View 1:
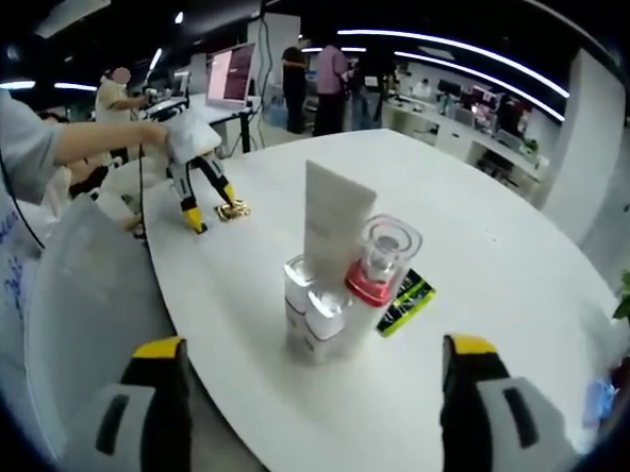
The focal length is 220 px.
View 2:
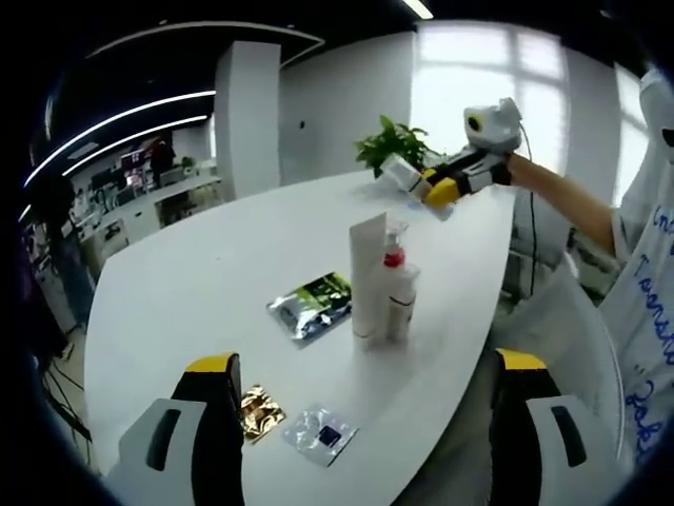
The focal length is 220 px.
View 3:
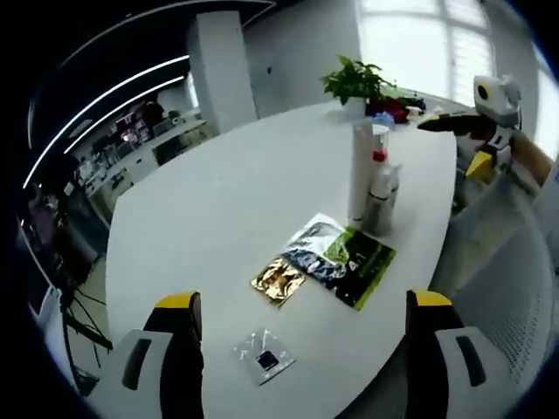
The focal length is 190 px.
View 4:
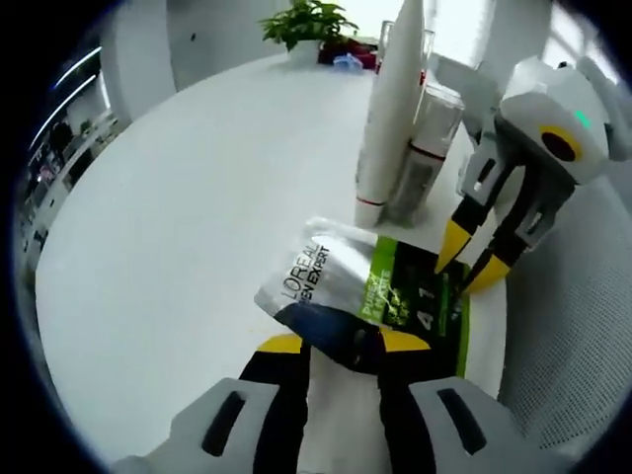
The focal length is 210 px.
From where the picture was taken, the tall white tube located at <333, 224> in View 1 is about 15.8 centimeters away.
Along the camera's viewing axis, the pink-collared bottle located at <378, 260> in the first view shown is 13.6 centimeters out.
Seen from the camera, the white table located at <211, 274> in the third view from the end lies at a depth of 44.2 centimeters.
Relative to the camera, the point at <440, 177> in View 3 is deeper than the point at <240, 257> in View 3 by 10.4 centimeters.
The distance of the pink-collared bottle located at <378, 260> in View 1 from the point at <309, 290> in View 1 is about 5.6 centimeters.
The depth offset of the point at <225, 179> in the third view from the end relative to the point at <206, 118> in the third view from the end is -138.6 centimeters.
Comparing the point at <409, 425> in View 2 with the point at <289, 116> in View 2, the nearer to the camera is the point at <409, 425> in View 2.
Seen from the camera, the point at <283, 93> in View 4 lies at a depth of 38.9 centimeters.
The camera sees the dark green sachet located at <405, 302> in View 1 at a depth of 28.4 centimeters.
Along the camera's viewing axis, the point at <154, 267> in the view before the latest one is 29.3 centimeters out.
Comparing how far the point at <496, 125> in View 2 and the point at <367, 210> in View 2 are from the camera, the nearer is the point at <496, 125> in View 2.
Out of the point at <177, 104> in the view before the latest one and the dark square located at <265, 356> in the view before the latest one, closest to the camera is the dark square located at <265, 356> in the view before the latest one.
